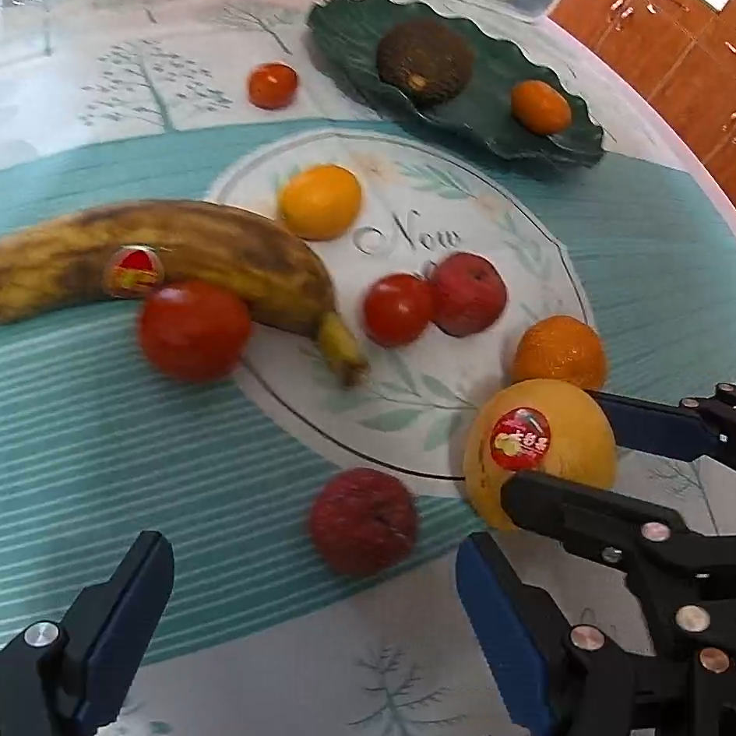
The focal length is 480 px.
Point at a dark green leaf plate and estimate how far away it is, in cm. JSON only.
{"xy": [467, 115], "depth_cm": 26.1}
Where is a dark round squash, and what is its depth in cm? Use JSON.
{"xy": [425, 60], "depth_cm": 20.9}
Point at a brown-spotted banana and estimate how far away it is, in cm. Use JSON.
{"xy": [149, 262], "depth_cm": 14.5}
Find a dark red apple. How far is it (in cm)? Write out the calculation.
Location: (361, 520)
Edges: (314, 547), (412, 495)
Apparent size = sqrt((412 - 314)^2 + (547 - 495)^2) = 111 px
True size: about 3.2 cm
Depth = focal length * true size / apparent size = 480 * 3.2 / 111 = 13.8 cm
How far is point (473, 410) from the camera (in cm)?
18.2
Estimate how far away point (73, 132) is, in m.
0.195
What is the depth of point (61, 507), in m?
0.136
